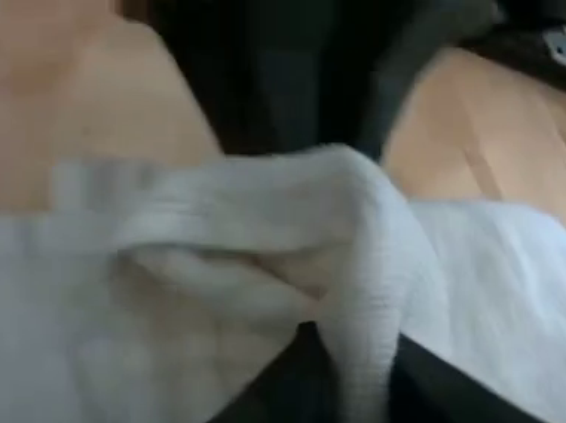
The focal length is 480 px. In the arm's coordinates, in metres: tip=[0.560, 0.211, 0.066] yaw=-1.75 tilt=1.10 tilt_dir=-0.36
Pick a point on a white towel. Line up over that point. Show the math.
White towel: at (355, 282)
Going straight down, the gripper lands at: (364, 349)
Offset right in the image ≈ -0.012 m
Offset up in the image ≈ 0.000 m
Image right, in the arm's axes = (cos(yaw), sin(yaw)) = (cos(-1.75), sin(-1.75)) = (-0.178, -0.984)
Image up, in the arm's axes = (-sin(yaw), cos(yaw)) = (0.984, -0.178)
Move = offset right × image right + offset up × image up = -0.012 × (-0.178, -0.984) + 0.000 × (0.984, -0.178) = (0.002, 0.012) m
Goal = tip + move = (0.560, 0.211) + (0.002, 0.012) = (0.562, 0.223) m
Length of the move = √(0.002² + 0.012²) = 0.012 m
Lined up to begin with (within 0.02 m)? 0.012 < 0.02, so yes
